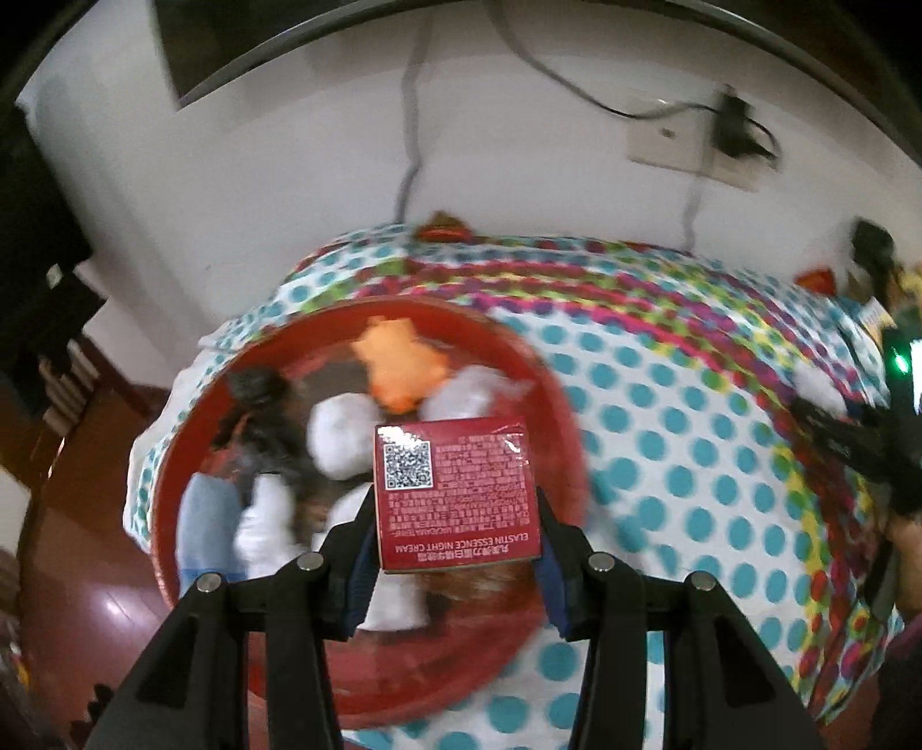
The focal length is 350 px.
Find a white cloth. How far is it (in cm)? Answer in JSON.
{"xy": [340, 426], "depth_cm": 21.3}
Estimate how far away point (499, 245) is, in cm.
40.5
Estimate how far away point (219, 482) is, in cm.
21.7
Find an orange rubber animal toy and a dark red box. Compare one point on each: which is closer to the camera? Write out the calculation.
Orange rubber animal toy: pixel (408, 368), depth ≈ 24.7 cm
Dark red box: pixel (456, 498), depth ≈ 9.1 cm
Depths: 9.1 < 24.7
Answer: dark red box
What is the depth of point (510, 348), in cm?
25.1
